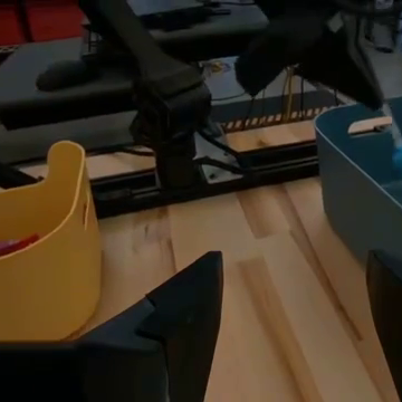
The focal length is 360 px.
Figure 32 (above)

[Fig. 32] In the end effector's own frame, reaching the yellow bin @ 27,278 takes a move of 17.2 cm to the left, 8.6 cm down and 12.6 cm forward.
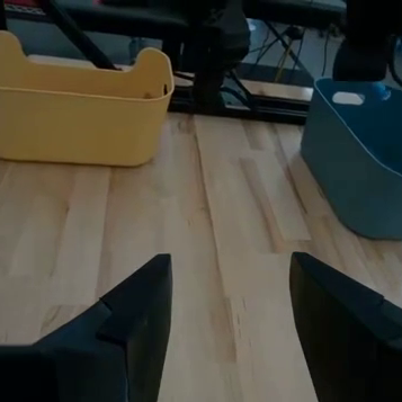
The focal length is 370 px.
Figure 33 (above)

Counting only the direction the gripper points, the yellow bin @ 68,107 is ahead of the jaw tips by 36.5 cm.
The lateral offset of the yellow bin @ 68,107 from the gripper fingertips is 15.9 cm to the left.
